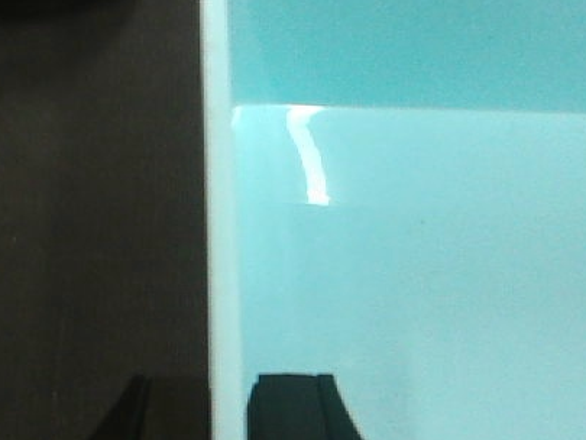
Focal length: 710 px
the blue bin @ (x=468, y=335) depth - 8.5 inches
the spot at (x=369, y=323) depth - 8.5 inches
the spot at (x=47, y=365) depth - 15.0 inches
the spot at (x=452, y=233) depth - 8.8 inches
the spot at (x=152, y=236) depth - 17.1 inches
the spot at (x=491, y=194) depth - 9.0 inches
